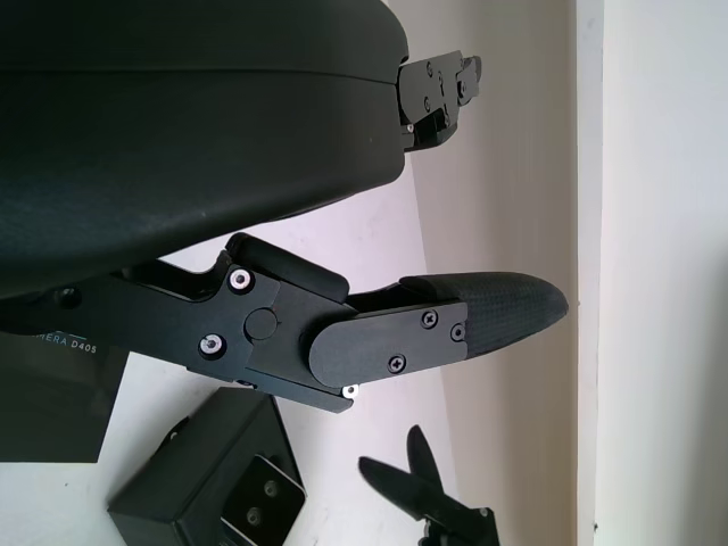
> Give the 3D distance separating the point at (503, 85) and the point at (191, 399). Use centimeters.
approx. 38.0 cm
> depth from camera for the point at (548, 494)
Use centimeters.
approx. 61.4 cm
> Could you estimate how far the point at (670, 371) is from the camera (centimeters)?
approx. 51.2 cm
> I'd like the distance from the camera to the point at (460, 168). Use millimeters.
approx. 462 mm
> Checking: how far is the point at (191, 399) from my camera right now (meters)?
approx. 0.201 m
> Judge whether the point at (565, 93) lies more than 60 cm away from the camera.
no
